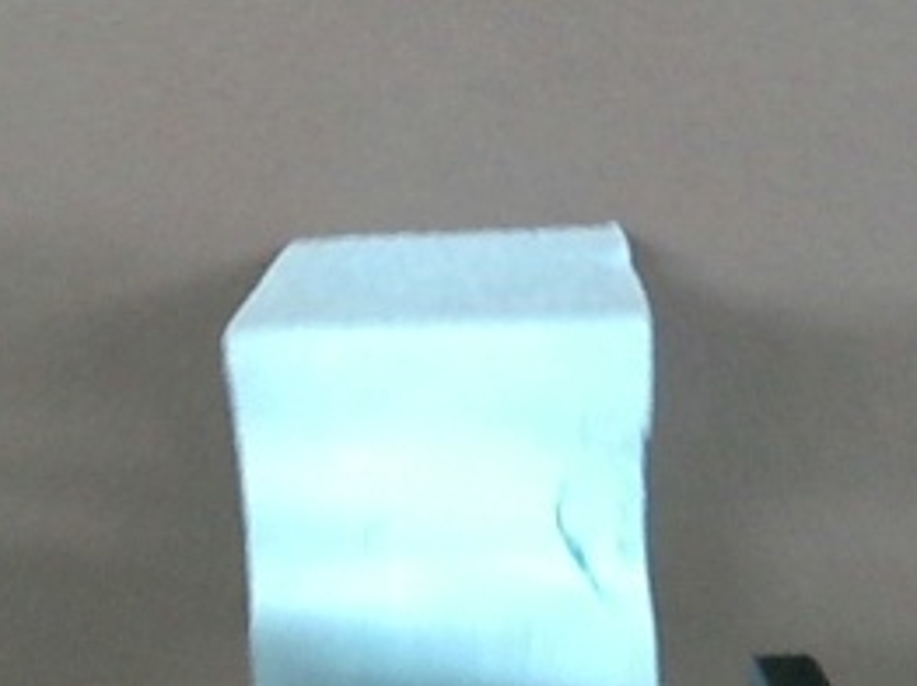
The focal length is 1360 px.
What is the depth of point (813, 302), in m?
0.234
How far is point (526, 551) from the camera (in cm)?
18.2
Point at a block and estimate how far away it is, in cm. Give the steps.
Pixel: (439, 386)
Opposite edges: (243, 498), (642, 488)
Size in pixels = √((642 − 243)² + (498 − 488)²) = 399 px
Physical size ≈ 5.3 cm
Distance from the camera = focal length × physical size / size in pixels = 1360 × 5.3 / 399 = 18.1 cm
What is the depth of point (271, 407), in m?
0.181
